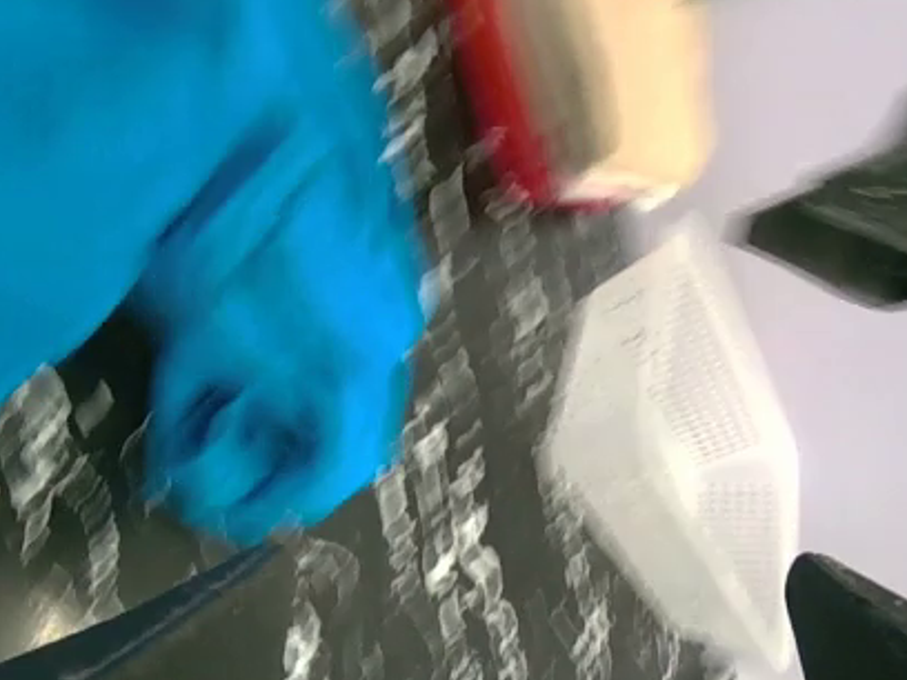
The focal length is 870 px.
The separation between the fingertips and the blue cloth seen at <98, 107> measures 25.9 cm.
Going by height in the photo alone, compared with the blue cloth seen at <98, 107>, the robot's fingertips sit lower.
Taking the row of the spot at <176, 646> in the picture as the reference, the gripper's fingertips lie above it.
